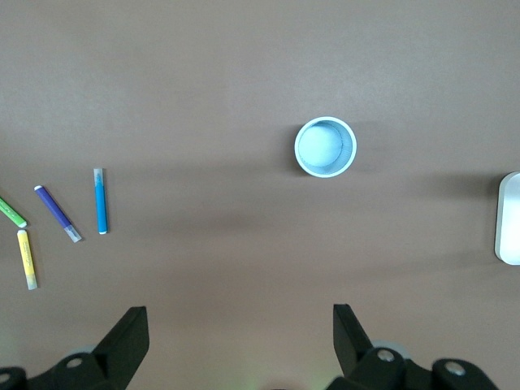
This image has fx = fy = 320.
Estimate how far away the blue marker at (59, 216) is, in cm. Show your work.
Actual span ≈ 12.9 cm
Edges: (37, 186), (78, 240)
Span in the image = √((78 − 37)² + (240 − 186)²) = 68 px
Depth = focal length × actual span / span in the image = 320 × 12.9 / 68 = 60.7 cm
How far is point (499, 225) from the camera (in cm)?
55.4
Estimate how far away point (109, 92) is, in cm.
56.6
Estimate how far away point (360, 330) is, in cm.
12.4
